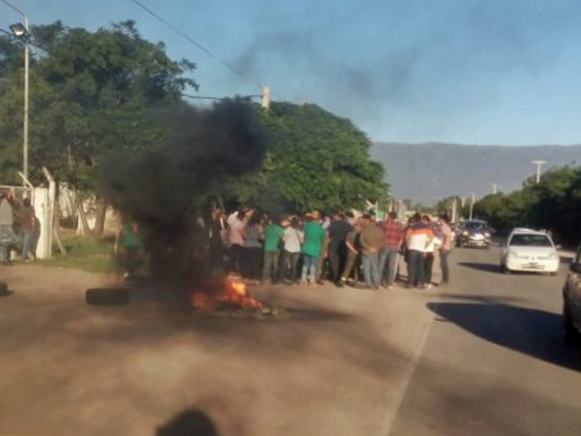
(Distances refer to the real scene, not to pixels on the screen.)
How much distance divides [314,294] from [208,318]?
5.07 meters

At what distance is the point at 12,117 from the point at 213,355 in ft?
84.7

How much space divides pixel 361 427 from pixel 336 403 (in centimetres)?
86

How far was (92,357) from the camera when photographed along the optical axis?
9922 mm

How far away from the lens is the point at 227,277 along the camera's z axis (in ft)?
51.8

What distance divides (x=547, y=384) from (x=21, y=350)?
553cm

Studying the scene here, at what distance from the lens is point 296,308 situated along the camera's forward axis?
15.5 metres

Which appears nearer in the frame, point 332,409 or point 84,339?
point 332,409

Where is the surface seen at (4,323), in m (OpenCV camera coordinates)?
(-3.70, 1.37, 12.25)

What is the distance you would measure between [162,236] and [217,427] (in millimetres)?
9571

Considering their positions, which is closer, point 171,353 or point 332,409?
point 332,409

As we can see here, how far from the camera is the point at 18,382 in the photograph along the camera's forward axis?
28.1ft

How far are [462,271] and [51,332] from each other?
62.3 feet

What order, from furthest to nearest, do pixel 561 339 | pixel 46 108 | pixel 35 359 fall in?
pixel 46 108 → pixel 561 339 → pixel 35 359

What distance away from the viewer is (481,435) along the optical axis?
725 cm

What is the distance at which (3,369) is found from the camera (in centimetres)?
911

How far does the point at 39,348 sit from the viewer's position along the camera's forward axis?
10.4 metres

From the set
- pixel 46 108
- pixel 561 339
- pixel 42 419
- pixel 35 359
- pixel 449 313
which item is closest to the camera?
pixel 42 419

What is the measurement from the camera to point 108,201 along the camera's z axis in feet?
56.1

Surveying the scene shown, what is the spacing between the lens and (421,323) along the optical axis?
1427 cm

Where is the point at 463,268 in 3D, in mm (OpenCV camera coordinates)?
(5553, 1625, 30272)

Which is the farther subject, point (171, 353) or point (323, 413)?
point (171, 353)

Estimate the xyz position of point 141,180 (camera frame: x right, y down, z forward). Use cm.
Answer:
(-254, -65, 1614)
